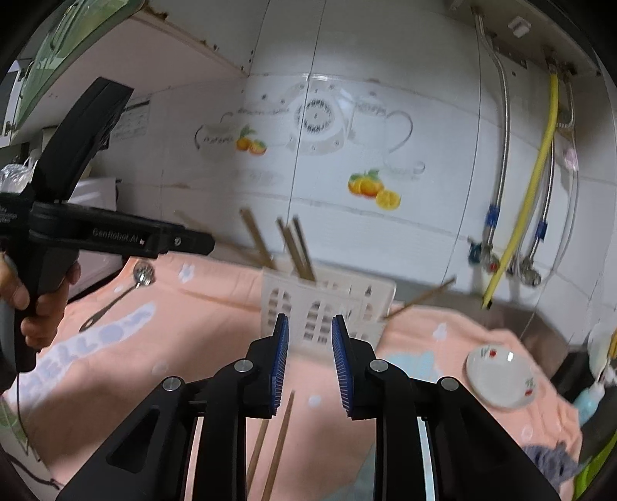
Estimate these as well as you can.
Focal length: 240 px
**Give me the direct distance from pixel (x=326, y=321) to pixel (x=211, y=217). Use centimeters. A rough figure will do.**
33 centimeters

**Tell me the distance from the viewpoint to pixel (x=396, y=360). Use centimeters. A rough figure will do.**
38 centimeters

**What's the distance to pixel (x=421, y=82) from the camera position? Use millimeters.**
299 millimeters

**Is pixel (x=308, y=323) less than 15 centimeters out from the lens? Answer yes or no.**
no

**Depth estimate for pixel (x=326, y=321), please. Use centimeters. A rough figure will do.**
33 centimeters

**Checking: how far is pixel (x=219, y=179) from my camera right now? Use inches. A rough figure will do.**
17 inches

